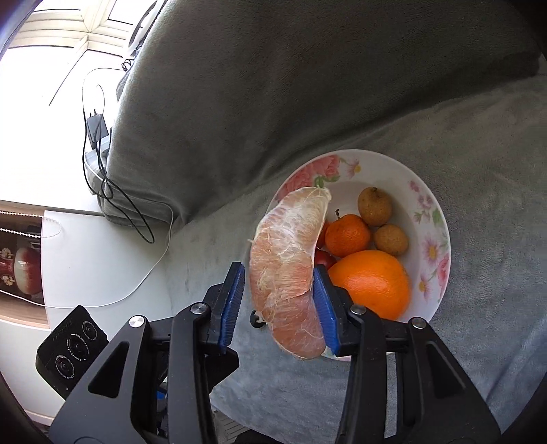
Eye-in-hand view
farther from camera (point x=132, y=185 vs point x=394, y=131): Point x=132, y=185
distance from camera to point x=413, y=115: 142 mm
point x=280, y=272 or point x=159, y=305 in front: Point x=280, y=272
